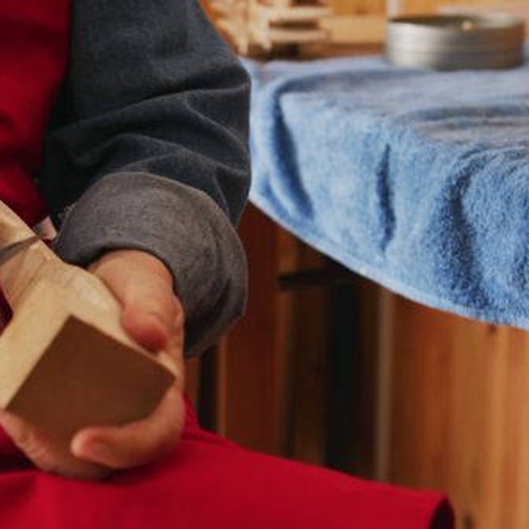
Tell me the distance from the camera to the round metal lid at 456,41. I'd say 5.2 feet.
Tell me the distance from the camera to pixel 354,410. I'd say 7.0 feet.
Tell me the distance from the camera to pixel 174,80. I'd say 3.6 feet.
